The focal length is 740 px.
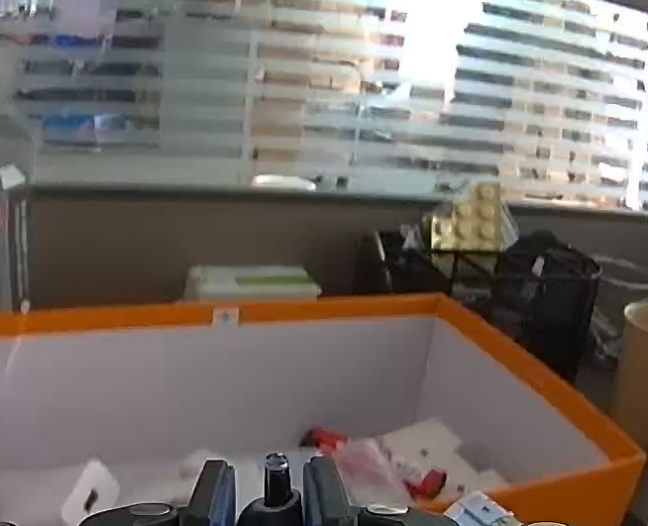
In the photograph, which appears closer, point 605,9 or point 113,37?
point 113,37

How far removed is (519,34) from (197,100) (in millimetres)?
283

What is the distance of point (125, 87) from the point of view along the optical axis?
1.707ft

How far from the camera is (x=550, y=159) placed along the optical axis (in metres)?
0.656

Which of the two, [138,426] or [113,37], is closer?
[138,426]

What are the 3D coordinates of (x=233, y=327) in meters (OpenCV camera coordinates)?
(-0.052, 0.037, 0.419)

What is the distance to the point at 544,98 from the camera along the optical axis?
634 mm

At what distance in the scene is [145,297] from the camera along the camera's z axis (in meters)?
0.566

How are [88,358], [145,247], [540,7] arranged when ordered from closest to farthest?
[88,358], [145,247], [540,7]

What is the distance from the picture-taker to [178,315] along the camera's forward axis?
0.404 metres

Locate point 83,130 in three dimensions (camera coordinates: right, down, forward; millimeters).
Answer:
(-176, -99, 521)

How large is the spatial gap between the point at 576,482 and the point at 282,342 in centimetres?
20.3

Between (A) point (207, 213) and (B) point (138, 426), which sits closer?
(B) point (138, 426)

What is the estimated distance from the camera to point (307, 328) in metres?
0.437

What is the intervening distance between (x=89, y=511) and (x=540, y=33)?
527 millimetres

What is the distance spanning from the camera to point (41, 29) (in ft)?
1.596

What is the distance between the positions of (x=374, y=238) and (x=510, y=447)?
0.675 ft

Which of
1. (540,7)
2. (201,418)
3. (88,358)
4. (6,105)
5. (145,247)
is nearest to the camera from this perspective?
(88,358)

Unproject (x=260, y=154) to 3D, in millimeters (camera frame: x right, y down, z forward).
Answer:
(-49, -85, 570)

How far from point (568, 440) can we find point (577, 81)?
1.308 ft

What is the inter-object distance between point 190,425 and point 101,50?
0.276m

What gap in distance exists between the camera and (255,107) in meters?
0.556

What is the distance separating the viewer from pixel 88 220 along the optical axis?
1.752ft
